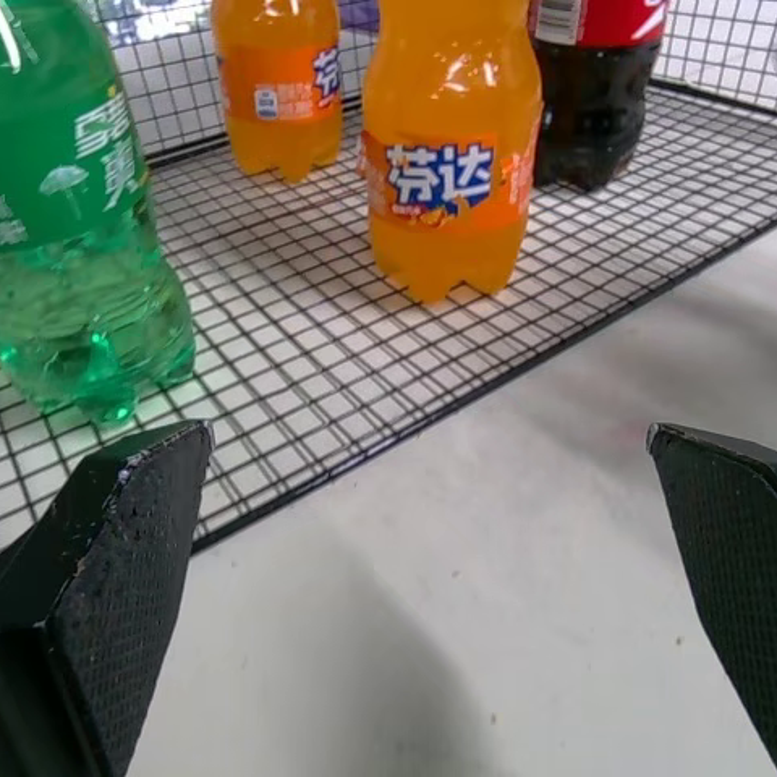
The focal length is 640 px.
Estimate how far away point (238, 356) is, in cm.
23.7
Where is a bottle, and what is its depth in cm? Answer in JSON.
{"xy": [447, 146], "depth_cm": 20.9}
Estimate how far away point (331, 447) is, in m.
0.199
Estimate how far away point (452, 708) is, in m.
0.137
